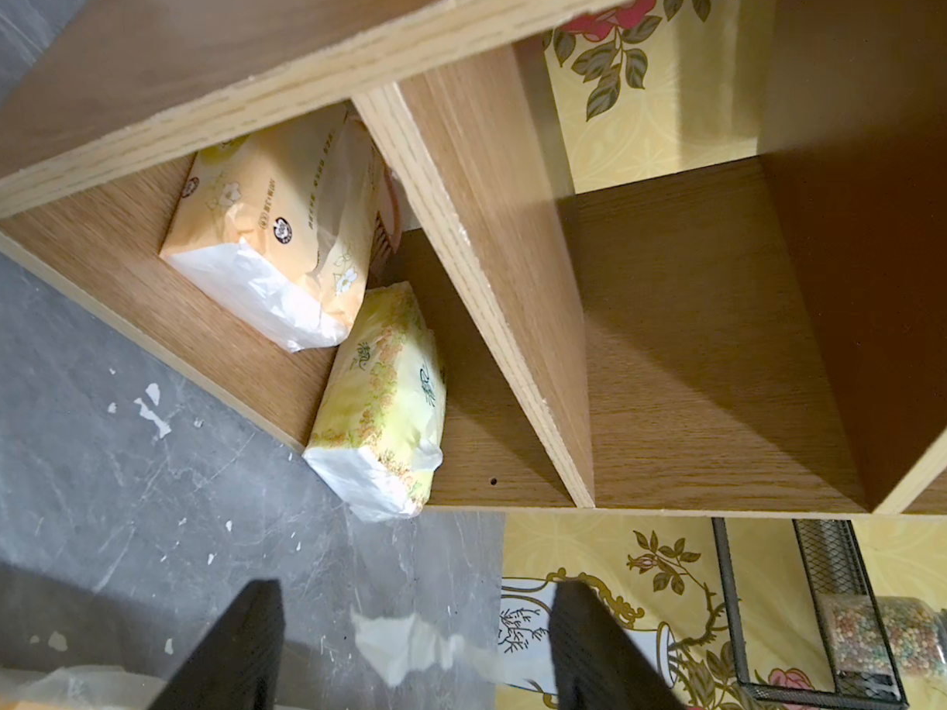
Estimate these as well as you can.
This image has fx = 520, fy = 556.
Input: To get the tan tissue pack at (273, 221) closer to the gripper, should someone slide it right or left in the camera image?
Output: Right
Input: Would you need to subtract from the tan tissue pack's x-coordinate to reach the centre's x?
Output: No
